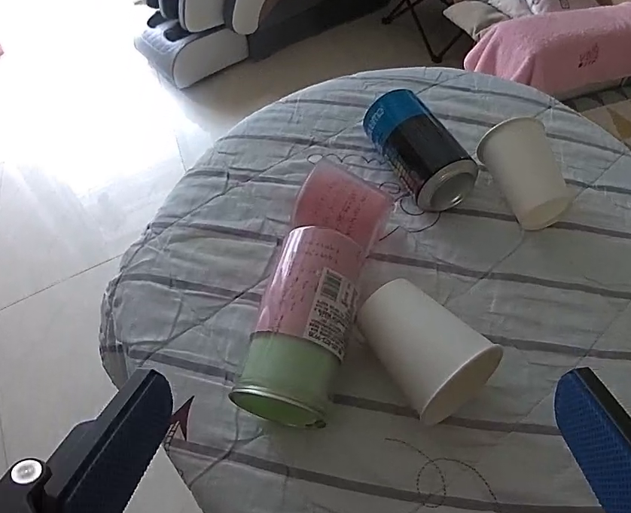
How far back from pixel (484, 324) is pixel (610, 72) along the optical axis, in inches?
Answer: about 23.8 in
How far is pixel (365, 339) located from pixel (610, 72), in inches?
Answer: about 42.5 in
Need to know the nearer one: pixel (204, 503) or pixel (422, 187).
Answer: pixel (204, 503)
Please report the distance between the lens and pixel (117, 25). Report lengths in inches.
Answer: about 87.3 in
